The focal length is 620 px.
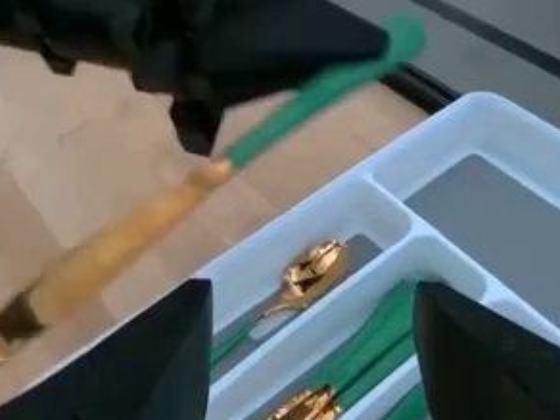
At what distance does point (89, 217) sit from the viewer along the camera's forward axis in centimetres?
47.7

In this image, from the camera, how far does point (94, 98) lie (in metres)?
0.566

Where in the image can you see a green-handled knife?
[160,231]

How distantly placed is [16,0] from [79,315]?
9.30 inches

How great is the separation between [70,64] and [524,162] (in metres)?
0.328

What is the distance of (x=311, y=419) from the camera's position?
0.354m

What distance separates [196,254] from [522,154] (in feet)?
0.808

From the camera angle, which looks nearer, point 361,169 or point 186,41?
point 186,41

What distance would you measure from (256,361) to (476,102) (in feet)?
0.823

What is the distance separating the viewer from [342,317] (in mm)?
383

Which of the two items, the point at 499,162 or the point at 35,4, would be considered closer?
the point at 35,4

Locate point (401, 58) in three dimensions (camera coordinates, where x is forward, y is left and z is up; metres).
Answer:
(0.260, -0.050, 0.063)

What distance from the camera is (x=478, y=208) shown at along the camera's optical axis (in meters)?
0.451

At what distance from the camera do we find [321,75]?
26.0cm

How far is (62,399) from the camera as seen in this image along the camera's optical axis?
0.063m

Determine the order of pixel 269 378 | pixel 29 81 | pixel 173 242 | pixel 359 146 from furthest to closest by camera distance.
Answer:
1. pixel 29 81
2. pixel 359 146
3. pixel 173 242
4. pixel 269 378

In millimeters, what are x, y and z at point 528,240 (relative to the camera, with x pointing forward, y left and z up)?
(432, -169, -21)

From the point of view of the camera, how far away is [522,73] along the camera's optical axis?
6.008 ft
